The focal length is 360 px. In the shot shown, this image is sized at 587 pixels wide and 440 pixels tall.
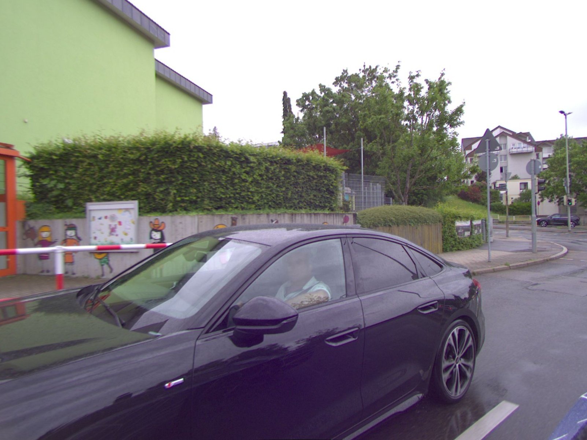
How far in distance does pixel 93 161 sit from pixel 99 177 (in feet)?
1.33

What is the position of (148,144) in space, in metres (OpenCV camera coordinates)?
(-3.39, -1.70, 8.55)

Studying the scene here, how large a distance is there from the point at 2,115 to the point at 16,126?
52 centimetres

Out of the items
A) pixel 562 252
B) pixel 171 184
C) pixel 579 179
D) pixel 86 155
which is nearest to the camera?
pixel 171 184

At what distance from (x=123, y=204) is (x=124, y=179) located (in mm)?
995

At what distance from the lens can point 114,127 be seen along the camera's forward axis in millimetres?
16709

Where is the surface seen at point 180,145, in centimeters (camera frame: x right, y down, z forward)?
(-259, -165, 841)

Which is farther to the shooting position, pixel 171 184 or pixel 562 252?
pixel 562 252

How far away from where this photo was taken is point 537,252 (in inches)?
525

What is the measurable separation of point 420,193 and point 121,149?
2218 inches

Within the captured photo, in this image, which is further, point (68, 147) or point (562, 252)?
point (562, 252)

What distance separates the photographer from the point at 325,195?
38.4 feet

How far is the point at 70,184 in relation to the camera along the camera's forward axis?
29.8ft

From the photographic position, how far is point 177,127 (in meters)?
8.61

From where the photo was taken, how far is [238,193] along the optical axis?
9.40m

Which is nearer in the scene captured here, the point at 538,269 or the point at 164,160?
the point at 164,160

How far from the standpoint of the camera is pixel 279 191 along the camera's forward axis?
10.2 m

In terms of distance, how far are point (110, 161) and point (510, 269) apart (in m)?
10.9

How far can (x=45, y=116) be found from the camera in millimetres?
13538

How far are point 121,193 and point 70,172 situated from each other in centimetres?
154

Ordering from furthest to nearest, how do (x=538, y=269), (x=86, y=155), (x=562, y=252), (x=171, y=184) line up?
(x=562, y=252) → (x=538, y=269) → (x=86, y=155) → (x=171, y=184)

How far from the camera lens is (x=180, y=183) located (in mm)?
8429

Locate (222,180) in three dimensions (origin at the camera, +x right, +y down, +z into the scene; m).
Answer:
(-1.75, -0.95, 8.99)
